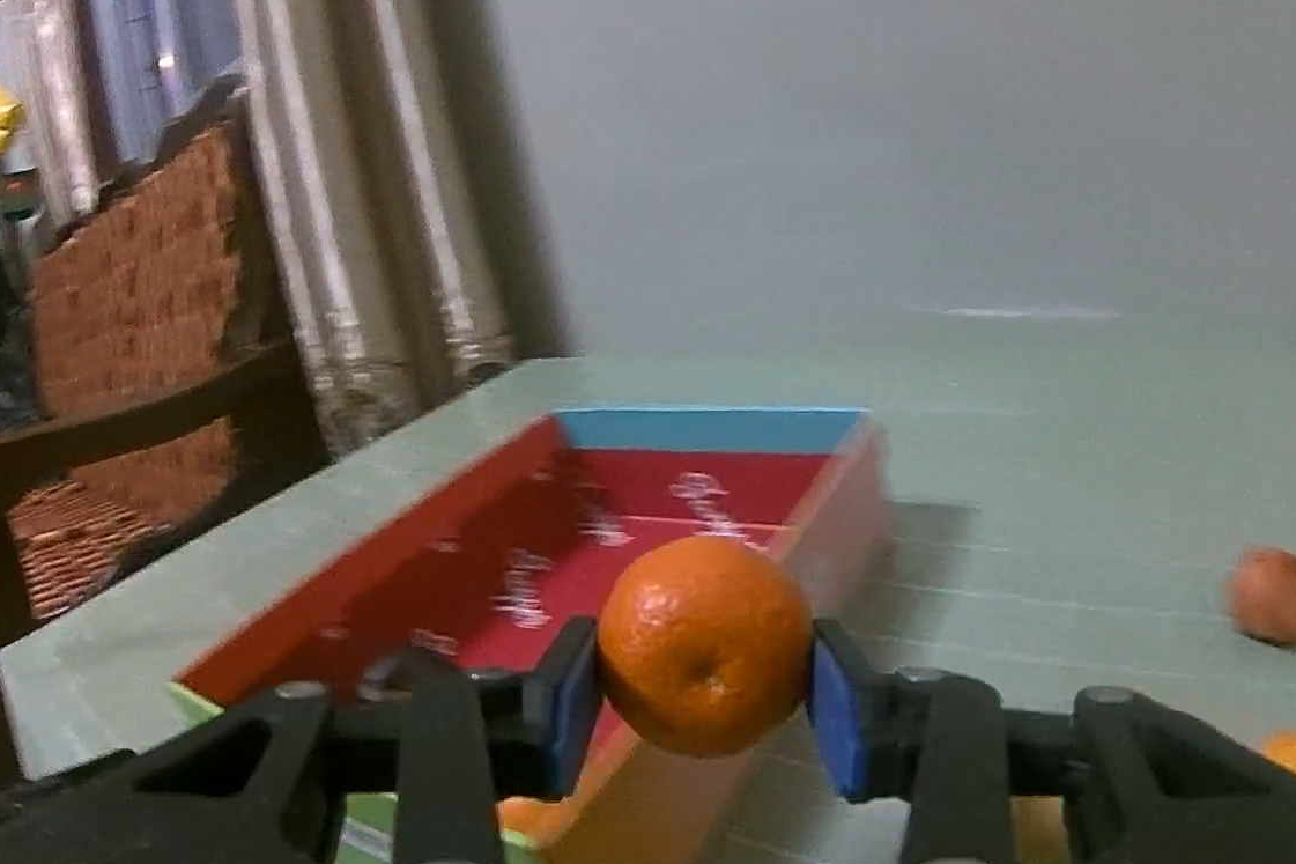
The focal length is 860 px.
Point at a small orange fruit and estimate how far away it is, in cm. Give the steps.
Position in the image: (703, 626)
Edge pixels: (705, 536), (705, 755)
Size in pixels = 755 - 536 = 219 px
True size: about 3.3 cm
Depth = focal length * true size / size in pixels = 860 * 3.3 / 219 = 13.0 cm
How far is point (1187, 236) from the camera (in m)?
0.473
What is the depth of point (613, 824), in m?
0.181
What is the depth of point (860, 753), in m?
0.093
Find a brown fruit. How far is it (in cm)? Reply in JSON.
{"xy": [1275, 595], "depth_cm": 22.4}
